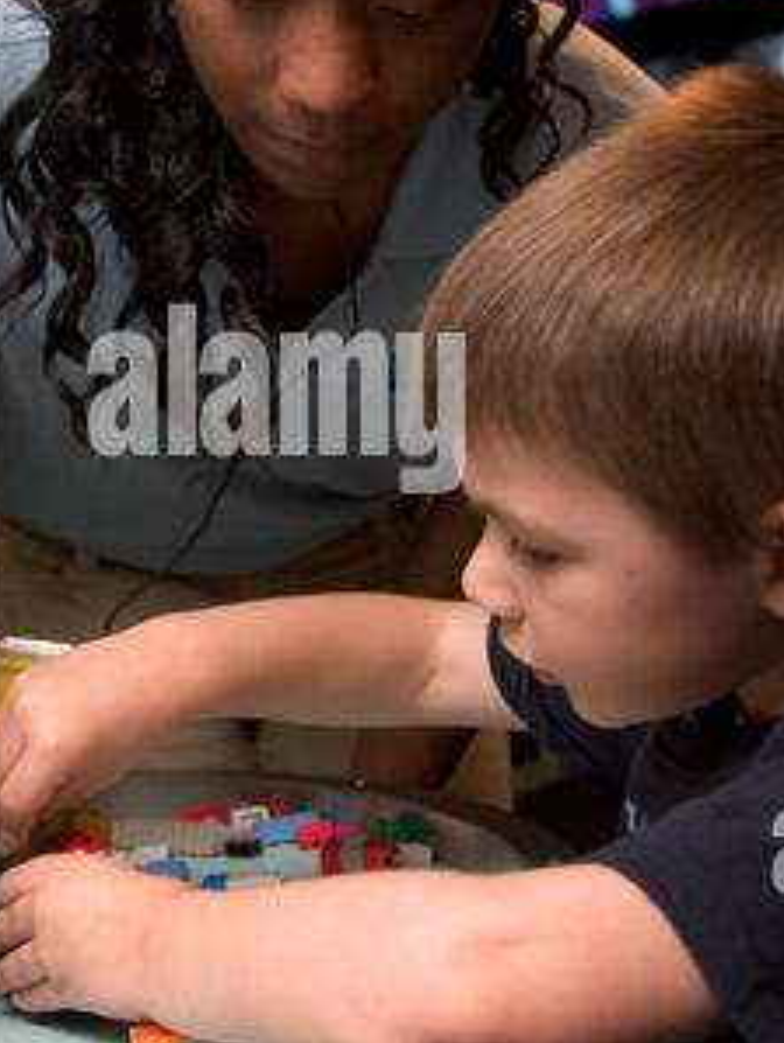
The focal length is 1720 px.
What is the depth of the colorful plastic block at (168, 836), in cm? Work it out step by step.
Opposite edges: (111, 839), (226, 835)
Actual size ≈ 5.4 cm
Size in the image = √((226 - 111)² + (839 - 835)²) = 115 px
Distance from the camera = focal length · actual size / size in the image = 1720 · 5.4 / 115 = 80.8 cm
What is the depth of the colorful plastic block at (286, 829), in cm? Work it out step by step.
Opposite edges: (256, 833), (317, 817)
Actual size ≈ 2.9 cm
Size in the image = √((317 - 256)² + (833 - 817)²) = 63 px
Distance from the camera = focal length · actual size / size in the image = 1720 · 2.9 / 63 = 79.2 cm
